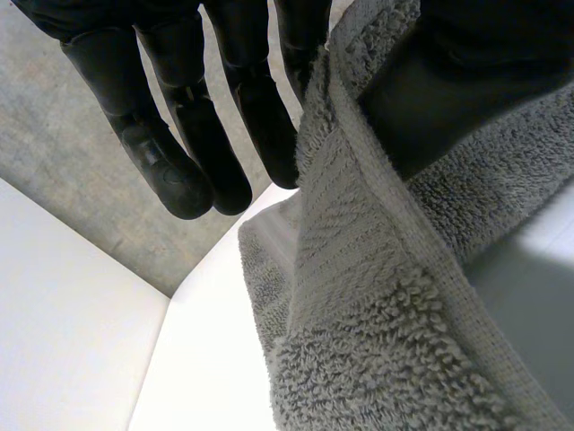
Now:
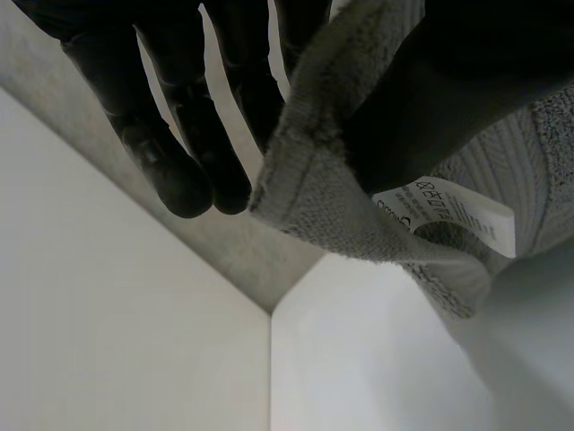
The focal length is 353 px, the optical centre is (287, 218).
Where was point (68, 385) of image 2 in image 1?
out of view
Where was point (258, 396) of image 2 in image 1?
[123, 395]
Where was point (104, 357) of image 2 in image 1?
out of view
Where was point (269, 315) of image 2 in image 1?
[168, 297]
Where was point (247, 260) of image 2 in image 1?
[140, 235]
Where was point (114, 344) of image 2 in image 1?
out of view
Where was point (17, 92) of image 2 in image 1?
out of view
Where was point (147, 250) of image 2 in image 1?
out of view
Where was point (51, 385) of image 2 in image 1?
out of view
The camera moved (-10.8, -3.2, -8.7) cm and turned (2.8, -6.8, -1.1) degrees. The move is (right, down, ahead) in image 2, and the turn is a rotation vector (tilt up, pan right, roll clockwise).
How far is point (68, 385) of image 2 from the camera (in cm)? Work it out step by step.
Same point in image 1: out of view, so can't triangulate
Depth by eye ≈ 33.6 cm
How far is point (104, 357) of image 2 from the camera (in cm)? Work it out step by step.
Same point in image 1: out of view, so can't triangulate
Depth by eye ≈ 38.7 cm
